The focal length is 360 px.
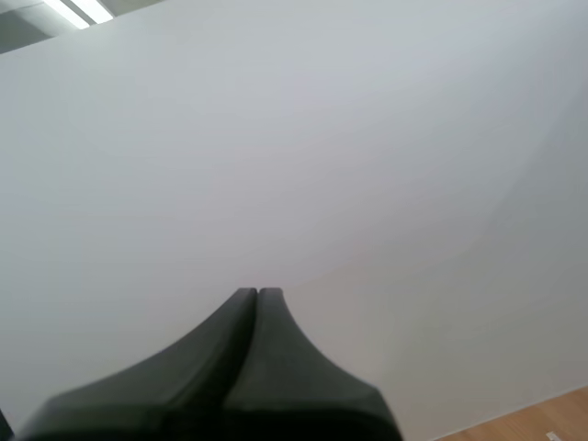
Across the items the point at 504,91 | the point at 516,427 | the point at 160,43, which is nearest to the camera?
the point at 160,43

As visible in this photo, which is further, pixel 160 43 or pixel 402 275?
pixel 402 275

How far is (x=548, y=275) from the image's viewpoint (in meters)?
0.575

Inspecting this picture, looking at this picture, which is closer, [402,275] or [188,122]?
[188,122]

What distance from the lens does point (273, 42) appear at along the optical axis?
483mm

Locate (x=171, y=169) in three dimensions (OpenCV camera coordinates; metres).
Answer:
(-0.182, -0.071, 0.502)

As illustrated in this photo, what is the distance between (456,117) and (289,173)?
0.847 feet

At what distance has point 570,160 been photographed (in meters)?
0.549

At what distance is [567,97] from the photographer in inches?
21.01

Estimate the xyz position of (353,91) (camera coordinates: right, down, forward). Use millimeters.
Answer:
(74, -181, 502)

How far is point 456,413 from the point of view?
0.602 metres

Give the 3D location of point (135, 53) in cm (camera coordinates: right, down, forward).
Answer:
(-22.4, -22.6, 48.1)

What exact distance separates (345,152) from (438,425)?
19.18 inches

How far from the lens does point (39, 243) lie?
0.512 metres

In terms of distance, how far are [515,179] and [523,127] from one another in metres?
0.079

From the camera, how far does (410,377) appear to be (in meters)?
0.587

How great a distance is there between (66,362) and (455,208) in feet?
2.102

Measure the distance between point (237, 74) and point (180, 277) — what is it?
0.989 ft

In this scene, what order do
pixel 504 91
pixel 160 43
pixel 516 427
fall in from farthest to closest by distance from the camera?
pixel 516 427
pixel 504 91
pixel 160 43

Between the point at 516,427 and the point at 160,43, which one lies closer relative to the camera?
the point at 160,43

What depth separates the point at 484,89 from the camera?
1.704ft

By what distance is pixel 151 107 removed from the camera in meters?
0.492

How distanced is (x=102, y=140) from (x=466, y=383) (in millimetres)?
685
